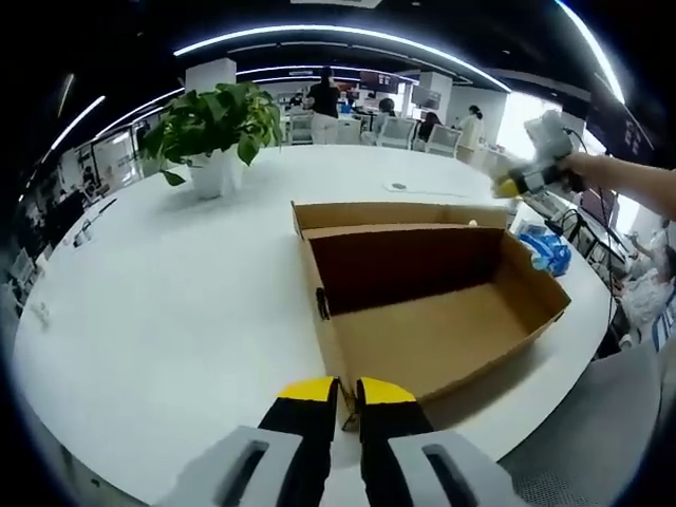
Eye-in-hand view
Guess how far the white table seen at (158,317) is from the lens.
around 21.4 cm
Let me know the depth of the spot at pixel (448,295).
around 28.6 cm
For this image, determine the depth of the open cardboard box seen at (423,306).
around 26.7 cm
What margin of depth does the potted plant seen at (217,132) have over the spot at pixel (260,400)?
around 15.3 cm
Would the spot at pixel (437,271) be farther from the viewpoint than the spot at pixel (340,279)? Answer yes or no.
yes
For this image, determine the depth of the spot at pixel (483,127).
around 244.9 cm
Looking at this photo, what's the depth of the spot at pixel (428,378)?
around 19.8 cm
